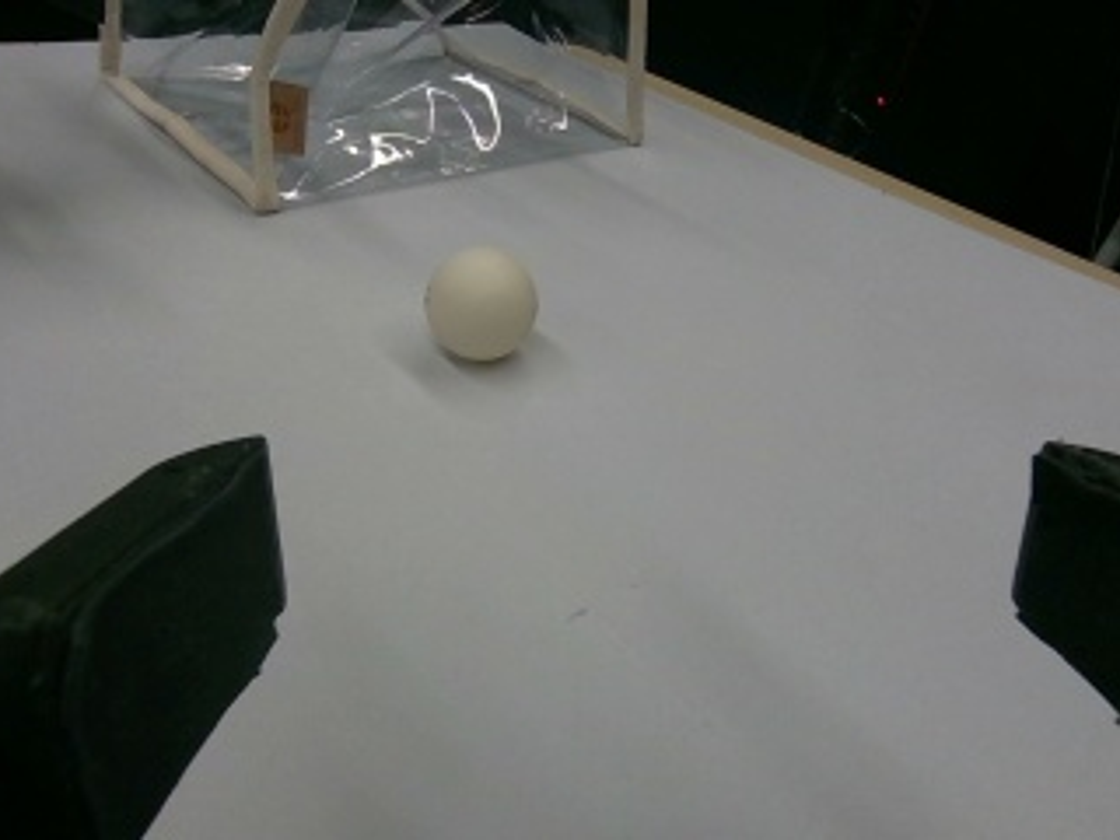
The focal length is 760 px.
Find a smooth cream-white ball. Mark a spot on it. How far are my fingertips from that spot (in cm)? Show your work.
Where the fingertips would meet: at (643, 463), depth: about 11.2 cm
Smooth cream-white ball: at (477, 295), depth: about 25.8 cm
Forward = object depth - fingertip depth = 25.8 - 11.2 = 14.6 cm
Right of the fingertips: about -4.4 cm
Down from the fingertips: about -4.8 cm
Straight-line distance = sqrt(forward^2 + right^2 + down^2) = sqrt(14.6^2 + (-4.4)^2 + (-4.8)^2) = 16.0 cm
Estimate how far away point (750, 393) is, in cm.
29.1
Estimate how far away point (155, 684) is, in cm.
6.2
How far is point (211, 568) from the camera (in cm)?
7.0
